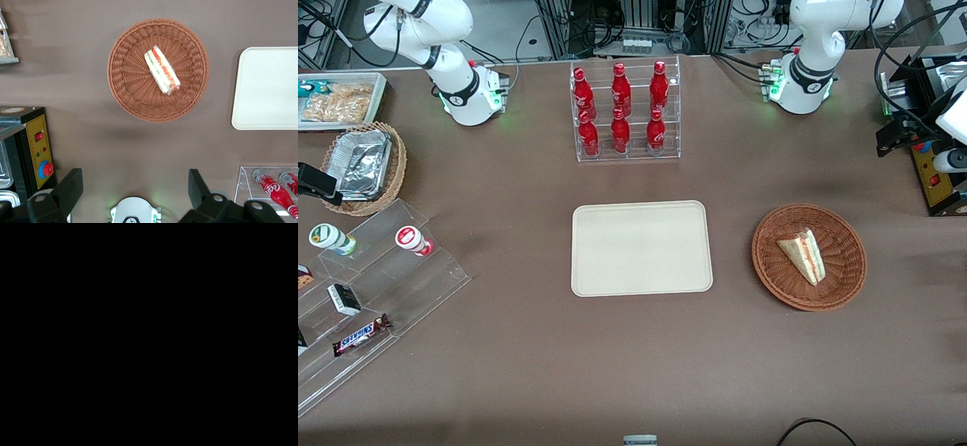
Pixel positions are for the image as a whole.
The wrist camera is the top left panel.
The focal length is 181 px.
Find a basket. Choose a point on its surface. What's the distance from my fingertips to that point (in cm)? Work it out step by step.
Where the fingertips would meet: pixel (137, 171), depth ~ 16.3 cm
Basket: pixel (125, 93), depth ~ 57.6 cm
Ahead = object depth - fingertip depth = 57.6 - 16.3 = 41.3 cm
Right of the fingertips ~ -6.5 cm
Down from the fingertips ~ -11.9 cm
Distance = sqrt(ahead**2 + right**2 + down**2) = sqrt(41.3**2 + (-6.5)**2 + (-11.9)**2) = 43.5 cm
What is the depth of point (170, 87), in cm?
46.2
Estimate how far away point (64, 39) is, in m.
0.552
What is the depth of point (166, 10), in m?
0.524
